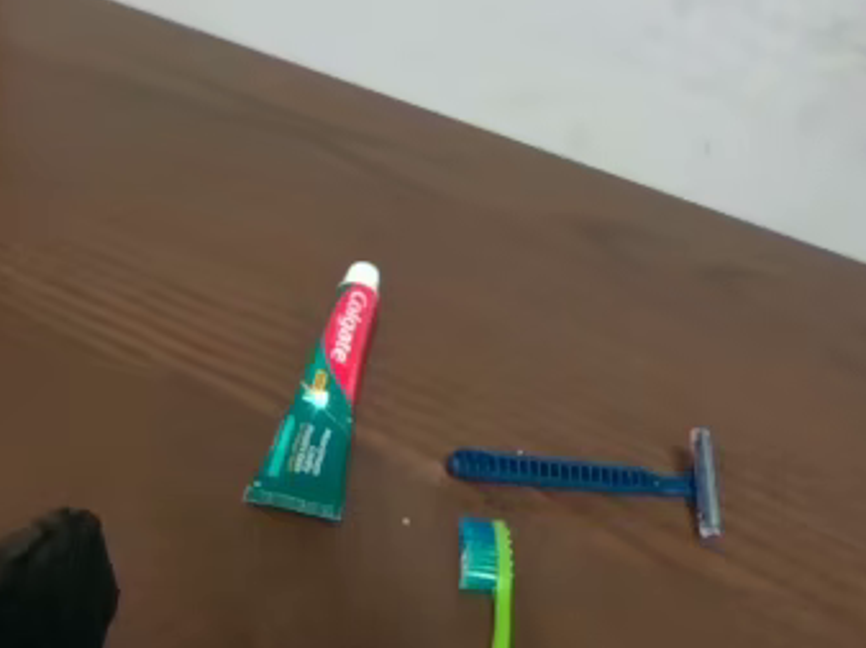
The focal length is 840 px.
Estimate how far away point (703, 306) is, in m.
0.496
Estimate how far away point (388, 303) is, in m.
0.418
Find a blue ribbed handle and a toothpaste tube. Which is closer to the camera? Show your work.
Blue ribbed handle: at (493, 467), depth ≈ 33.4 cm
Toothpaste tube: at (301, 482), depth ≈ 29.7 cm
Depths: 29.7 < 33.4
Answer: toothpaste tube
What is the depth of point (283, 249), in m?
0.434
